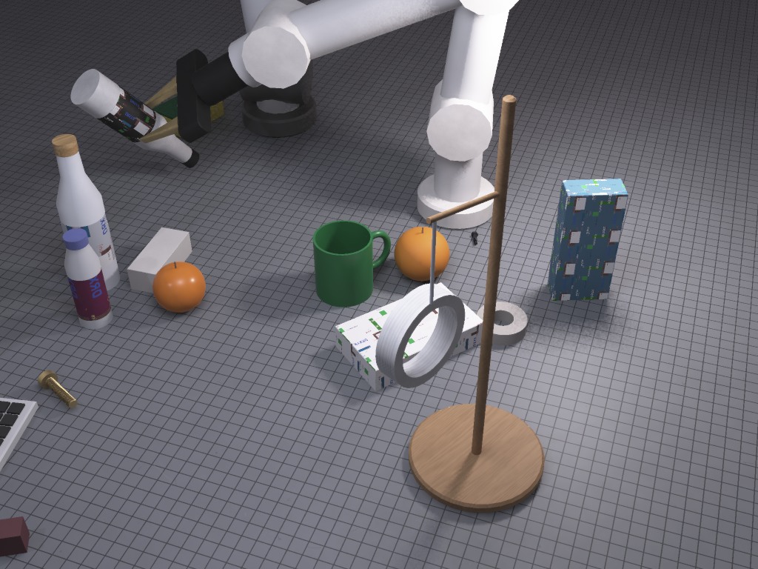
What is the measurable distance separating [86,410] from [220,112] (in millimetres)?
741

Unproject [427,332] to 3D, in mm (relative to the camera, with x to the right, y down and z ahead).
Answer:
(62, 61, 1181)

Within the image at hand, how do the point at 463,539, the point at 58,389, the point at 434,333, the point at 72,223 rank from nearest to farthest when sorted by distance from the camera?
the point at 434,333 → the point at 463,539 → the point at 58,389 → the point at 72,223

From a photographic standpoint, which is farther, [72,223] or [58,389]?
[72,223]

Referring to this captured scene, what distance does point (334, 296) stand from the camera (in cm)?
126.8

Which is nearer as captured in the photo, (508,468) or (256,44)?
(508,468)

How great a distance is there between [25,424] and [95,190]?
325mm

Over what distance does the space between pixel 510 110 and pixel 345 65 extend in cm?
114.9

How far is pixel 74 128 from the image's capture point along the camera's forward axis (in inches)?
65.85

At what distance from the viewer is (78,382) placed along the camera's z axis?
3.821 feet

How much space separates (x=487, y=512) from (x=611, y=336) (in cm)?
34.6

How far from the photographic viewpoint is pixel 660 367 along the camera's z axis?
1.182 metres

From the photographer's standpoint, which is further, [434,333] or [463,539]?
[463,539]

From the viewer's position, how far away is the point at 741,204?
57.92 inches

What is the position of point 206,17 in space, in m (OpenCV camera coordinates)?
(-0.389, -0.600, 2.064)

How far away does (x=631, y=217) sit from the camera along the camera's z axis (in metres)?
1.445

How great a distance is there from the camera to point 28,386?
116.0 cm

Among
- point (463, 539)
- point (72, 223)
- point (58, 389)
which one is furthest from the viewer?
point (72, 223)

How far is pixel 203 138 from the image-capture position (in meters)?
1.642

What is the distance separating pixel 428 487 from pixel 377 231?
403mm

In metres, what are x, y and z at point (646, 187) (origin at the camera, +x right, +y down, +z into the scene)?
(0.440, -0.159, 1.511)

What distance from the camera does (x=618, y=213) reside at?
1197 millimetres

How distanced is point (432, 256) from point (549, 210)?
70.7 centimetres
